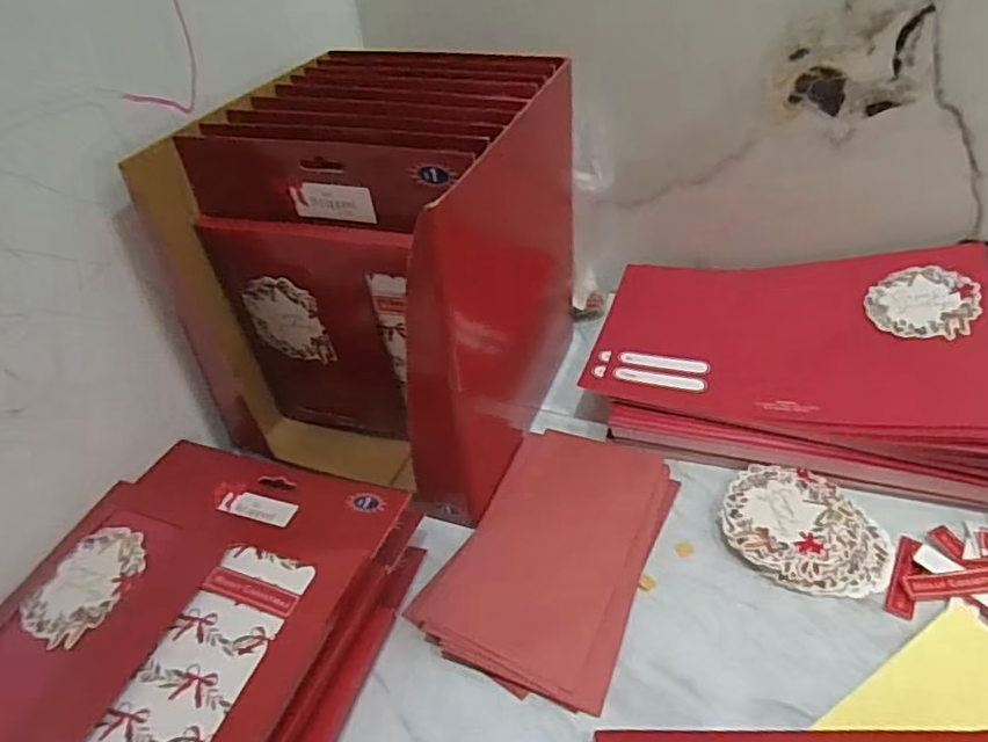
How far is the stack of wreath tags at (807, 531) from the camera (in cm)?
43.6
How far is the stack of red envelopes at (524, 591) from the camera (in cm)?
44.0
